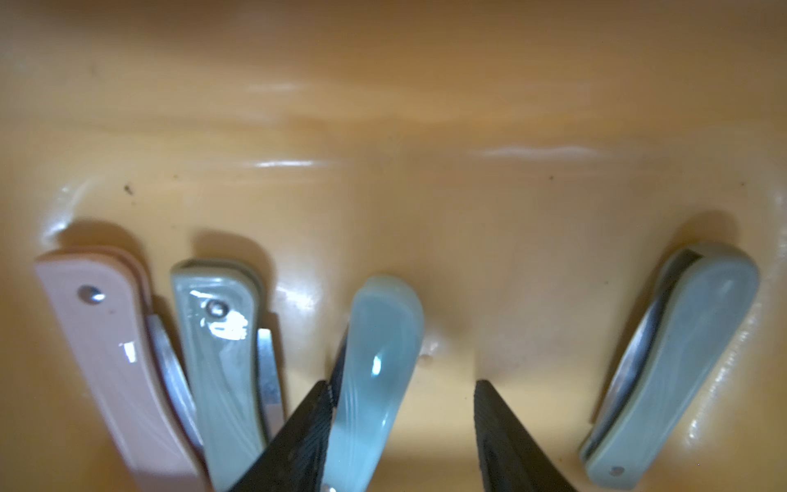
Q1. Which way should the end effector shift to line up with the grey-green knife located at (217, 375), left or right?
A1. Left.

Q2. Required end-effector translation to the pink knife located at (111, 362)?
A2. Left by 8.9 centimeters, then up by 1.8 centimeters, then back by 0.3 centimeters.

